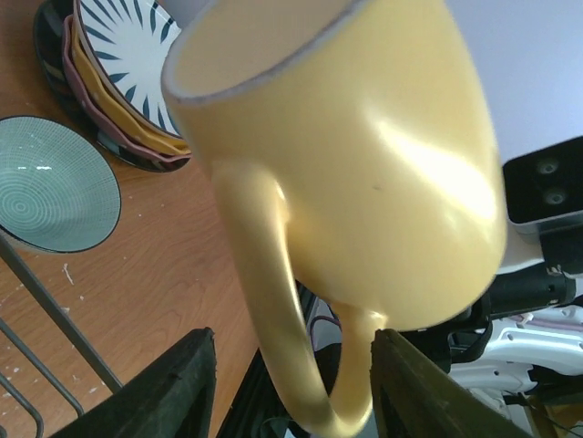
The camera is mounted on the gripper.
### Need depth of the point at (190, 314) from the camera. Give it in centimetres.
It's 43.2 centimetres away.

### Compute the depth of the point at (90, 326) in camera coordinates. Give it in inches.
Estimated at 12.6 inches.

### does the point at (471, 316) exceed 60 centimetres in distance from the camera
No.

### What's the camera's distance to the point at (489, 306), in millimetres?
I'd say 242 millimetres.

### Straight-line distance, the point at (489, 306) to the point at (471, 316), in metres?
About 0.021 metres apart.

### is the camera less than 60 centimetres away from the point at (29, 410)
Yes.

